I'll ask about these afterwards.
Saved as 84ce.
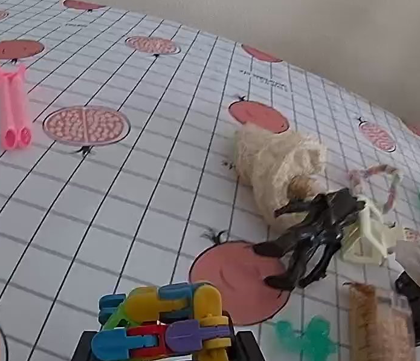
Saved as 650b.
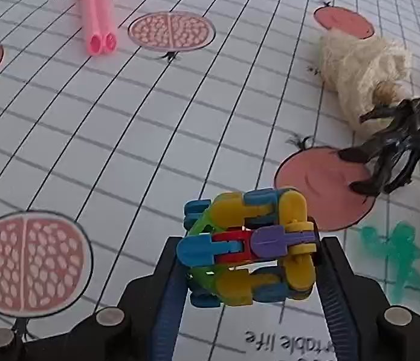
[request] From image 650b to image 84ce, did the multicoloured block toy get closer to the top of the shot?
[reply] no
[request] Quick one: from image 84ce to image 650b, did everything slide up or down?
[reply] up
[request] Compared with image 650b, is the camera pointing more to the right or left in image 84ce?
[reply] right
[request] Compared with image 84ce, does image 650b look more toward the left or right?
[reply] left
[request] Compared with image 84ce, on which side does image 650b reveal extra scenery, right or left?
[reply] left
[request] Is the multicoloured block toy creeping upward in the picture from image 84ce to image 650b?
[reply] yes
